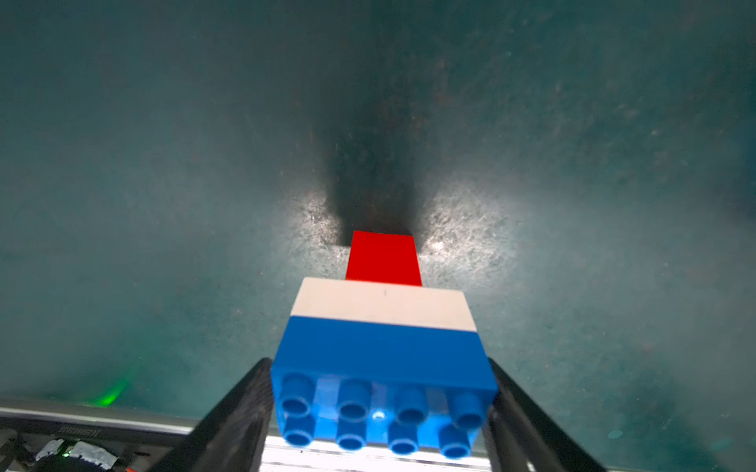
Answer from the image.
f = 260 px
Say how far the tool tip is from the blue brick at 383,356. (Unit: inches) 1.0
